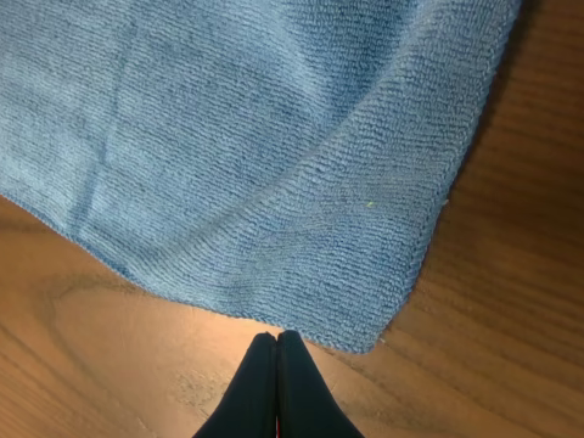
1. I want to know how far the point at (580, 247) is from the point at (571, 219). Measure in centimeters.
roughly 0.9 centimeters
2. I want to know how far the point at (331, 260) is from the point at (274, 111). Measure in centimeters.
roughly 5.9 centimeters
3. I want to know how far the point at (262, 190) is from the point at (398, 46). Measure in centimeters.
roughly 6.8 centimeters
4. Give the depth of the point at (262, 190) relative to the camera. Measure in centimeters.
The camera is 15.1 centimeters from the point at (262, 190).
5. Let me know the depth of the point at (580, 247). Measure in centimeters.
Depth: 12.4 centimeters.
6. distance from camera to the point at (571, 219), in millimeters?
About 124 millimeters.
